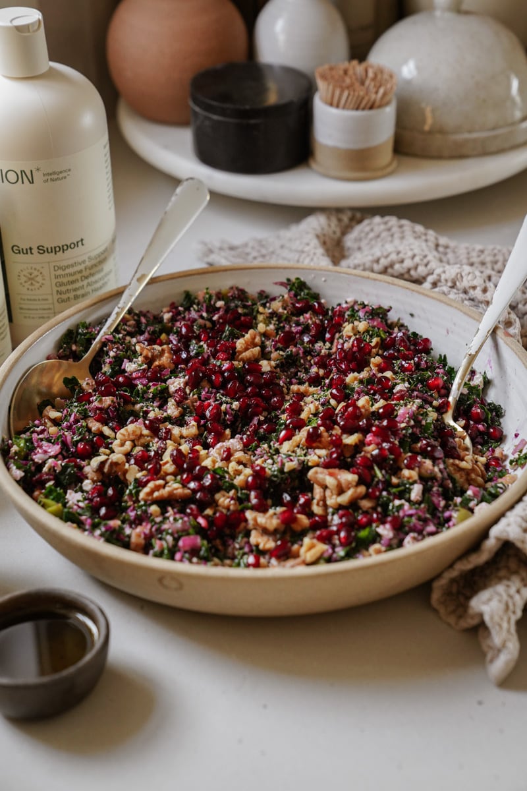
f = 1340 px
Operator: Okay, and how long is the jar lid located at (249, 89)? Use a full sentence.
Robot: The span of the jar lid located at (249, 89) along its longest direction is 9.4 centimeters.
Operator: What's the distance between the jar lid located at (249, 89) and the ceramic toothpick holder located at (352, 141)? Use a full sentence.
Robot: The estimated distance from the ceramic toothpick holder located at (352, 141) to the jar lid located at (249, 89) is 9.4 centimeters.
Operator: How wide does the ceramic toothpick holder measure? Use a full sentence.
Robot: Measured across, the ceramic toothpick holder comes to 6.3 centimeters.
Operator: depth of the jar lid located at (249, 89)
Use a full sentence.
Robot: The range from the camera to the jar lid located at (249, 89) is 105.3 centimeters.
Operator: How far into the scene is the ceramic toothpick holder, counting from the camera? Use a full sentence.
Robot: The ceramic toothpick holder appears at a camera distance of 103.0 centimeters.
